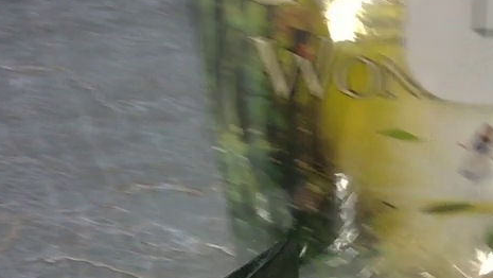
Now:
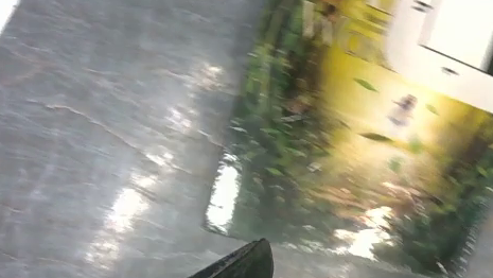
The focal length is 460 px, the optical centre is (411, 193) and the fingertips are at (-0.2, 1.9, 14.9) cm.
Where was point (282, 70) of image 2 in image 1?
[268, 157]
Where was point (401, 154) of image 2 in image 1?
out of view
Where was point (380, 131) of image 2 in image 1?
[450, 197]
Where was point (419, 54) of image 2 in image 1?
[478, 49]
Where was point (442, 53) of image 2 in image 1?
out of view
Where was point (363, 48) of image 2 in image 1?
[375, 79]
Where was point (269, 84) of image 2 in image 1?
[259, 182]
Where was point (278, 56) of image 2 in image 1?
[253, 140]
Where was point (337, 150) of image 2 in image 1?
[391, 242]
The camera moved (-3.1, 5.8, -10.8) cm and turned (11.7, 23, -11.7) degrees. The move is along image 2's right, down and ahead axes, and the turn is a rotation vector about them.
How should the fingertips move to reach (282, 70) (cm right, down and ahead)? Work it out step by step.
In image 1: (268, 157)
Lens distortion: small
Corrected for the turn = (268, 157) rotated by (-11.7, -23, 11.7) degrees = (26, 197)
Disparity in x = 26 − 282 = -256 px
Pixels from centre = 26 − 411 = -385 px
Depth = (focal length × move right − pixels from centre × move ahead) ÷ disparity = (460 × (-3.1) − (-385) × (-10.8)) ÷ (-256) = (-1426 − 4158) ÷ (-256) = -5584 ÷ (-256) = 21.8 cm
Right of the camera = (x − centre x) × depth ÷ focal length = (282 − 411) × 21.8 ÷ 460 = -6.1 cm
Down from the camera = (y − centre y) × depth ÷ focal length = (70 − 193) × 21.8 ÷ 460 = -5.8 cm
Offset = (right, down, depth) − fingertips = (-6.1, -5.8, 21.8) − (-0.2, 1.9, 14.9) = (-5.9, -7.7, 6.9) cm
Between the fingers? no
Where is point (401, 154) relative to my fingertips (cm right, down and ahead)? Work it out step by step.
In image 1: out of view, so can't triangulate
Estimated depth ≈ 24.6 cm
Right of the camera = (x − centre x) × depth ÷ focal length = (401 − 411) × 24.6 ÷ 460 = -0.5 cm
Down from the camera = (y − centre y) × depth ÷ focal length = (154 − 193) × 24.6 ÷ 460 = -2.1 cm
Offset = (right, down, depth) − fingertips = (-0.5, -2.1, 24.6) − (-0.2, 1.9, 14.9) = (-0.3, -4.0, 9.7) cm
Between the fingers? no
